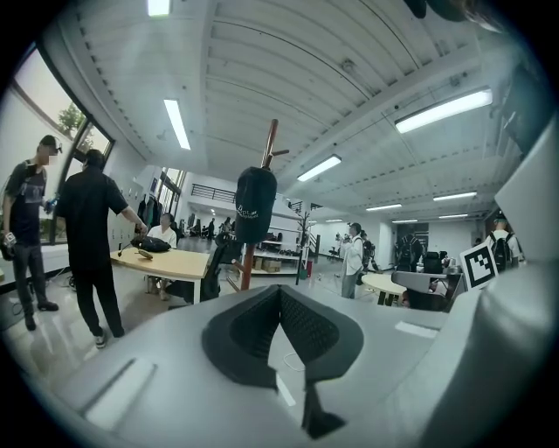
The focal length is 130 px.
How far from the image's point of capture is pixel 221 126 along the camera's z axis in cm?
185.1

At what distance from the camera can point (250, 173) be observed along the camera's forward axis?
388 mm

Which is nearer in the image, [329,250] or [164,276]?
[164,276]

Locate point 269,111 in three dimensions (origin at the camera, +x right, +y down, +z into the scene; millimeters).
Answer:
(-109, -1562, 1521)

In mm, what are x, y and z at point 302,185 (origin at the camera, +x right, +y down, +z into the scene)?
(799, -1154, 4001)

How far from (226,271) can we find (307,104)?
381.4 centimetres

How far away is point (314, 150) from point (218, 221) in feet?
20.546

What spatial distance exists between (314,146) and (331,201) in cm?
326.0

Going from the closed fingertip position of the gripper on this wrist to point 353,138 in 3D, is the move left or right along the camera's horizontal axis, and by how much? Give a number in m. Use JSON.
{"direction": "right", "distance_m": 1.226}

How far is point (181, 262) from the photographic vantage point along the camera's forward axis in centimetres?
111.2

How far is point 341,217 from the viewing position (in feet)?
17.115

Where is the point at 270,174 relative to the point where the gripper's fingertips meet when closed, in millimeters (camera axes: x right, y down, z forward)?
(-30, -211, 304)

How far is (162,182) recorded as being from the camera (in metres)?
4.189

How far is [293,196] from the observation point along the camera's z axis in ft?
14.466

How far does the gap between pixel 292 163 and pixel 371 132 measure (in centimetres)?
164.0

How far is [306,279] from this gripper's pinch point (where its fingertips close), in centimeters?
374.6

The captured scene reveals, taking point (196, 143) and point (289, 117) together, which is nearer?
point (289, 117)

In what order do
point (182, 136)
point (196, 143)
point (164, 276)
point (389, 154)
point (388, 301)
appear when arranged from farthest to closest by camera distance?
point (196, 143), point (389, 154), point (182, 136), point (388, 301), point (164, 276)

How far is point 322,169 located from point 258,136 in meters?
1.300

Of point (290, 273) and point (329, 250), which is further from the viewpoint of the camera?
point (329, 250)

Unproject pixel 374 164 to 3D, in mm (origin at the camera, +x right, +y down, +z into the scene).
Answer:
(1992, -1202, 2205)

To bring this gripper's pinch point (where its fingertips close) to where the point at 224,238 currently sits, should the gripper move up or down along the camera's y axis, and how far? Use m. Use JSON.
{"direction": "down", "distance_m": 0.124}

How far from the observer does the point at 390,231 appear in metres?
4.846

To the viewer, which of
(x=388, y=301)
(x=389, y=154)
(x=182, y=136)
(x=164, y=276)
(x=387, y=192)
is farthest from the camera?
(x=387, y=192)

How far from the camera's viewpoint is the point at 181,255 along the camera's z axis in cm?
135.2

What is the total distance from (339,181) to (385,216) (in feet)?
11.598

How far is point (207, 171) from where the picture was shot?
3.384 meters
